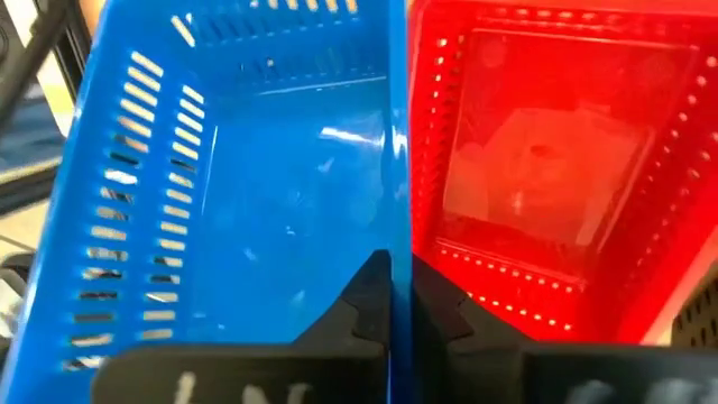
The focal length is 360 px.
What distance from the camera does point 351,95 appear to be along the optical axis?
0.193 meters

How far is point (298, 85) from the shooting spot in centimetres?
20.2

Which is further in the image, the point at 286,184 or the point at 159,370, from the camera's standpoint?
the point at 286,184

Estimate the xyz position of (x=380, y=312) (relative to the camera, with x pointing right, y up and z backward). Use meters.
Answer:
(0.004, -0.020, -0.067)

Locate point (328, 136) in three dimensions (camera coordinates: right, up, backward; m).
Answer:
(-0.016, 0.034, -0.188)

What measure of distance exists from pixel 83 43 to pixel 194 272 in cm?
55.0

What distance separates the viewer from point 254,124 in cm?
20.1

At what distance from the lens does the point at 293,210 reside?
0.586ft

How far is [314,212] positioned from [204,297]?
6.7 centimetres

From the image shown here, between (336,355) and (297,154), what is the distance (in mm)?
161

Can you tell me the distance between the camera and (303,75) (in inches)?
7.79

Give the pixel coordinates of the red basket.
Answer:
(539, 168)

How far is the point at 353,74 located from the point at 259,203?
0.275 feet

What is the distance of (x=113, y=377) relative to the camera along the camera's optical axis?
3.6 cm

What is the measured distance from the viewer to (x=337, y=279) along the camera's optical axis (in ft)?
0.536

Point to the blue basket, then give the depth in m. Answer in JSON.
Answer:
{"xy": [247, 191], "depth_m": 0.188}

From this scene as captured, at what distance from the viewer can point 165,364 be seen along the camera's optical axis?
0.115ft

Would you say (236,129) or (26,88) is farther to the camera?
(26,88)

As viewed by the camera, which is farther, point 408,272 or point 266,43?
point 266,43
